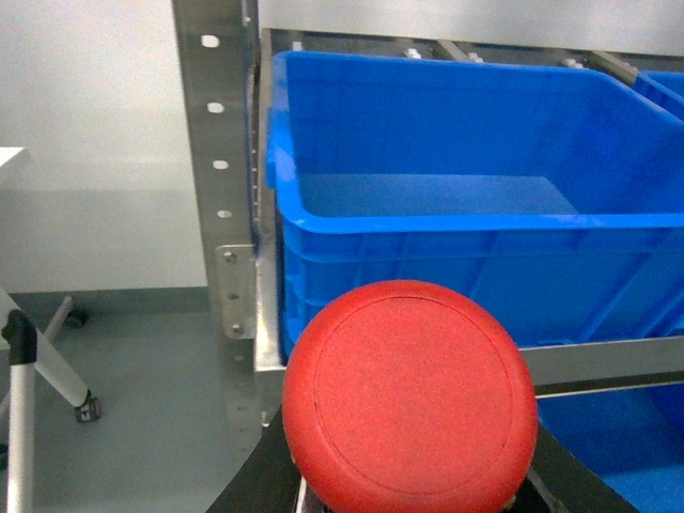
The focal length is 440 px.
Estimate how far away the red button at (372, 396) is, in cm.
6.5
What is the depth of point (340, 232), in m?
0.267
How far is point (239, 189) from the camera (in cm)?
40.8
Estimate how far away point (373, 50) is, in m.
1.054
